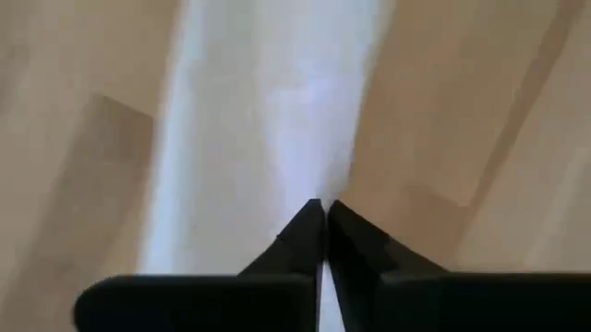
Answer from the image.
Query: depth of the spot at pixel (433, 39)
Result: 17.5 cm
Query: Would you say the spot at pixel (419, 82) sits under 30 cm away from the camera? Yes or no?
Result: Yes
Query: Let me know the depth of the spot at pixel (428, 175).
Result: 17.5 cm
Query: What distance separates the spot at pixel (544, 79) from the camera?
Result: 17.7 cm
